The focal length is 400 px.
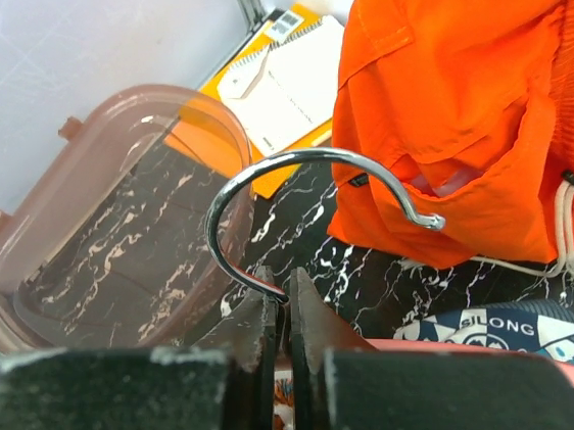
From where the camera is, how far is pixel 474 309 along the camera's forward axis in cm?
46.7

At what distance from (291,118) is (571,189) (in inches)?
16.82

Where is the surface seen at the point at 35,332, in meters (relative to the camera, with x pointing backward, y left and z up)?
(-0.597, 0.381, -0.178)

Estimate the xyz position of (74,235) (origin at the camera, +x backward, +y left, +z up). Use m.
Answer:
(-0.674, 0.360, -0.035)

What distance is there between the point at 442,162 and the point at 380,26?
3.32 inches

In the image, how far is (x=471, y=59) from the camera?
0.19 metres

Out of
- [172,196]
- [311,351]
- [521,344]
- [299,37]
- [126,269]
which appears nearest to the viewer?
[311,351]

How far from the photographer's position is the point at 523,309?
0.46 meters

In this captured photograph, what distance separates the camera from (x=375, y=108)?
22.4 cm

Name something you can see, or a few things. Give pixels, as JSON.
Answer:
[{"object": "metal hook", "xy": [305, 155]}]

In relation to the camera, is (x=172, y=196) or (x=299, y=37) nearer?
(x=172, y=196)

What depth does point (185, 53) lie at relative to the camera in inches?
30.37

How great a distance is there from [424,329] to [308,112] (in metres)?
0.38

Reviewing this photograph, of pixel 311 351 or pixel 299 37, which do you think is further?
pixel 299 37

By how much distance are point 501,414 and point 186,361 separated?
2.8 cm

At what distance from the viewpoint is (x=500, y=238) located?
26.9 centimetres

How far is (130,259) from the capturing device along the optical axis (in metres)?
0.62

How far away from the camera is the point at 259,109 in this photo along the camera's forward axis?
2.187ft
